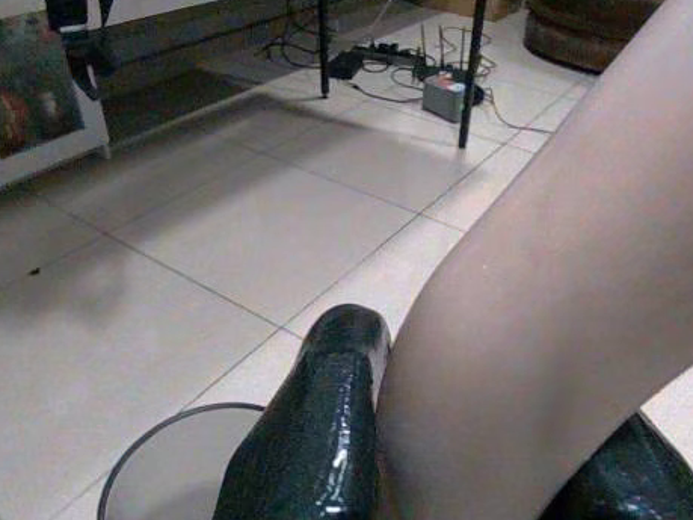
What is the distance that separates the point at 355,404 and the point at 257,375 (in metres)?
0.997

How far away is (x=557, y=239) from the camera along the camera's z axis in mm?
55

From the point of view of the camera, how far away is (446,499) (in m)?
0.063

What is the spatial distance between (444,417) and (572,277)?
0.062 ft

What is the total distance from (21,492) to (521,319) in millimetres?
985

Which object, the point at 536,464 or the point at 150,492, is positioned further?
the point at 150,492

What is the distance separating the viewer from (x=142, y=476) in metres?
0.677

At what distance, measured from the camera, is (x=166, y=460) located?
69.2cm

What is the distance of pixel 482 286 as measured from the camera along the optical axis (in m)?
0.059

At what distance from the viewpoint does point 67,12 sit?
2.164ft

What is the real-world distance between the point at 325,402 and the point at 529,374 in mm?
20

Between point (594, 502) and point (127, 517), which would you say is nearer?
point (594, 502)

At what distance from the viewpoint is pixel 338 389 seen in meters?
0.061

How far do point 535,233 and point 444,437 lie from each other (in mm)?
22

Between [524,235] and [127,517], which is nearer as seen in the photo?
[524,235]

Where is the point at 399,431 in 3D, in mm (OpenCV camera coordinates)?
(6, 18, 65)

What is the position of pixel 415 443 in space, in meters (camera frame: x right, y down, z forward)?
(0.007, 0.019, 0.063)

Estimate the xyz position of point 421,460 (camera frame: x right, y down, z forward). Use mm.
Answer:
(8, 21, 63)

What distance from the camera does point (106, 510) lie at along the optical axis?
61.9cm

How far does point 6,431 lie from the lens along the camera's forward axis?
93.9 centimetres
